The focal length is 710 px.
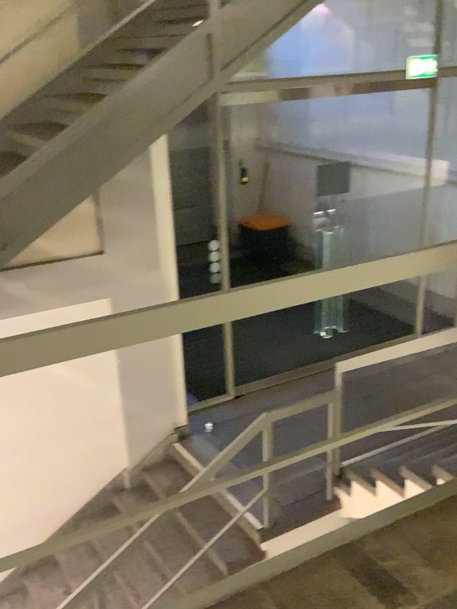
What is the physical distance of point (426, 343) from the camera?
4.09 m

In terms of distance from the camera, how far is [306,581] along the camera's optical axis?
2073 millimetres

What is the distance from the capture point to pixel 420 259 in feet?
6.82

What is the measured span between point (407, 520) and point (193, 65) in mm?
2646

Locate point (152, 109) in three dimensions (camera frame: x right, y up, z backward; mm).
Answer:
(-398, 1028, -3800)

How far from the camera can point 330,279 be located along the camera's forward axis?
192 centimetres

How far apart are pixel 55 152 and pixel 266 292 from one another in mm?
2120

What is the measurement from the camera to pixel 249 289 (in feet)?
6.17

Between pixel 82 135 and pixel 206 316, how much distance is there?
2245 mm

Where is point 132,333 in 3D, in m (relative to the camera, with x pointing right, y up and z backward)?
(-0.22, -0.07, -1.64)

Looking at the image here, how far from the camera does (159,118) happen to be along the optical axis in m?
3.84

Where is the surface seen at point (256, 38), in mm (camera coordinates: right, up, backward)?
(155, 1464, -3968)

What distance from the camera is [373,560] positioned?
2.12 meters

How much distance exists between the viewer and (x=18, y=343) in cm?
161

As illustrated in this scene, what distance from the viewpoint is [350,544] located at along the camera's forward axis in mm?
2189
